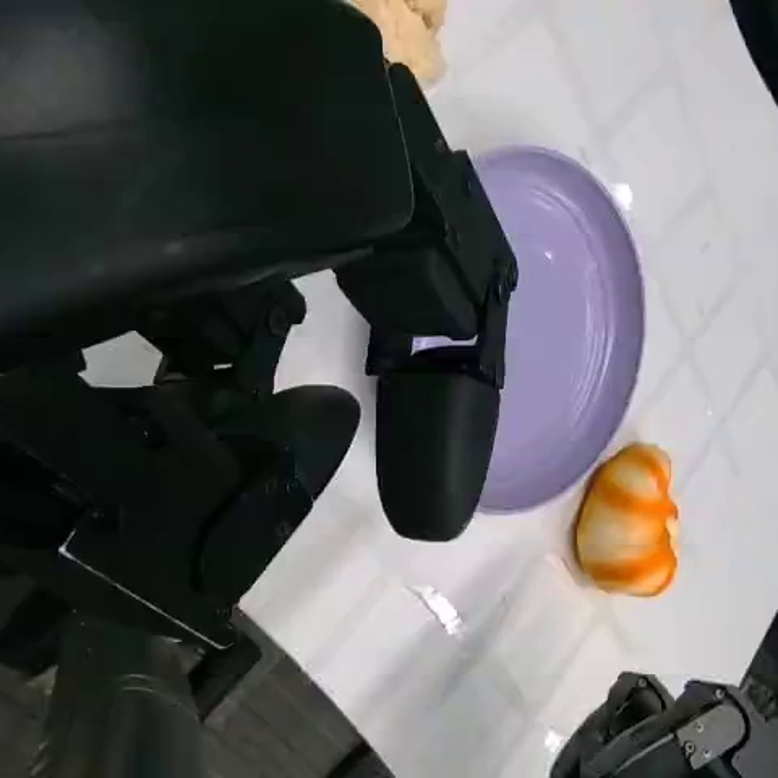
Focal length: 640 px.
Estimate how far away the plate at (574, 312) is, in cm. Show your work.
Physical span ≈ 19.6 cm
Opposite edges: (558, 152), (562, 491)
Span in the image = √((562 - 558)² + (491 - 152)²) = 339 px
Depth = focal length × physical span / span in the image = 640 × 19.6 / 339 = 37.0 cm
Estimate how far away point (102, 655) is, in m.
0.513
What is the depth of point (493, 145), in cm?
34.8
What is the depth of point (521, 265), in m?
0.364
